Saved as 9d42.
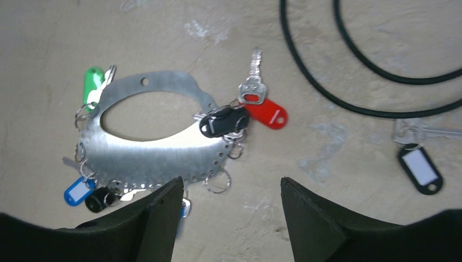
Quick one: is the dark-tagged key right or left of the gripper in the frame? Right.
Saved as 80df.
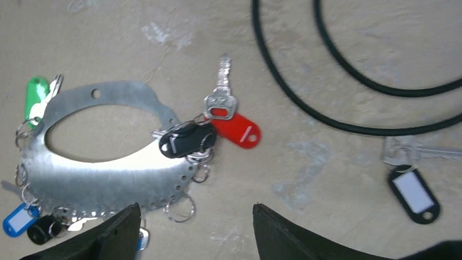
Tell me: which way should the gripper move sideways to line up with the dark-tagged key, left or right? Right.
